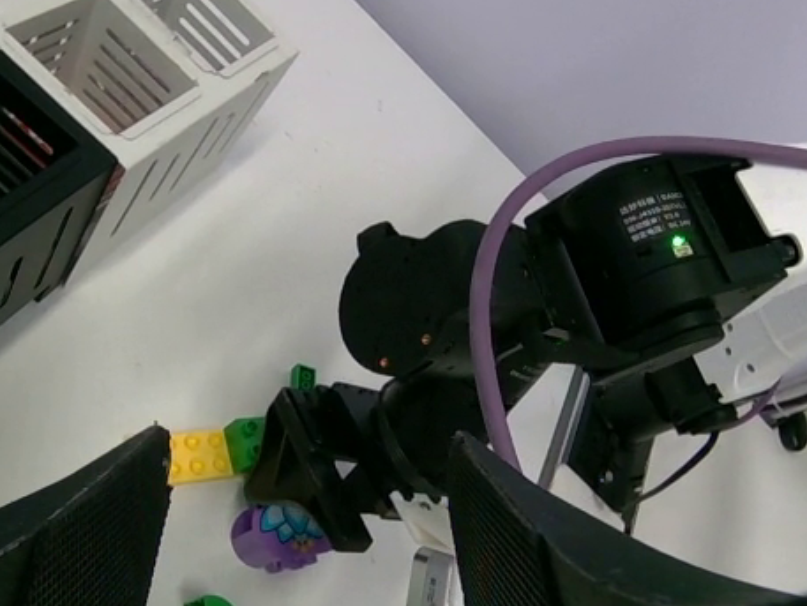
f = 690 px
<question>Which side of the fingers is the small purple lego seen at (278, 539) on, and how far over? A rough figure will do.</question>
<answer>Left 3 centimetres.</answer>
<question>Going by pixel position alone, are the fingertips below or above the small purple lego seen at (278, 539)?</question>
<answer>Above.</answer>
